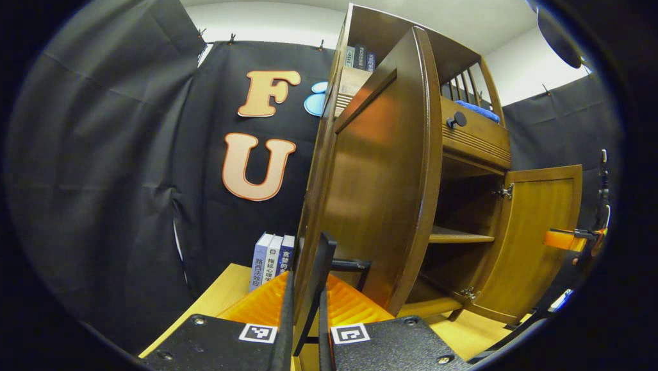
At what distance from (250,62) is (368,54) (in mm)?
243

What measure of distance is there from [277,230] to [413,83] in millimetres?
289

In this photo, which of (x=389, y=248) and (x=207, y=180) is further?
(x=207, y=180)

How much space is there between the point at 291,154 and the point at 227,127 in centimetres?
12.5

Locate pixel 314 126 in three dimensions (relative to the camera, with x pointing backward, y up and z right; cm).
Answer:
(-32.1, 10.8, -2.2)

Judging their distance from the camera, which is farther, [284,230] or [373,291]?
[284,230]

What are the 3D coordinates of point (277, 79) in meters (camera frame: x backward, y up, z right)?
(-0.317, 0.218, -0.091)

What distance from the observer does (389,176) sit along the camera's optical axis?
10.6 centimetres

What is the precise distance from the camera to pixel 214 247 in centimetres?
29.3

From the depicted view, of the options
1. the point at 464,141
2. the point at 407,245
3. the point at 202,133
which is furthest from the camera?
the point at 202,133

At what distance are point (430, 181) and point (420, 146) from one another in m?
0.019

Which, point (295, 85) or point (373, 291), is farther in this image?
point (295, 85)

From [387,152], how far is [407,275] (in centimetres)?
7.3

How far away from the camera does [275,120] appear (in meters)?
0.313

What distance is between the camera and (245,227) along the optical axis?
0.991 ft

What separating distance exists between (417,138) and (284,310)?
11.4 cm

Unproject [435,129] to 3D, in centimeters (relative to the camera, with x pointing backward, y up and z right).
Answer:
(-8.5, 2.9, 5.2)

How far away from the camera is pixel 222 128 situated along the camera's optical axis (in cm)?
29.8

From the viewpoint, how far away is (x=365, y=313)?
78 mm

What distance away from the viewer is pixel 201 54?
0.300 metres

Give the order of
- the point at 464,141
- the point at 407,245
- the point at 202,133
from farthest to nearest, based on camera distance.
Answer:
1. the point at 202,133
2. the point at 464,141
3. the point at 407,245

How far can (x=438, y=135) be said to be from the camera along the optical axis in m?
0.086

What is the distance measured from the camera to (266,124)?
0.310 metres
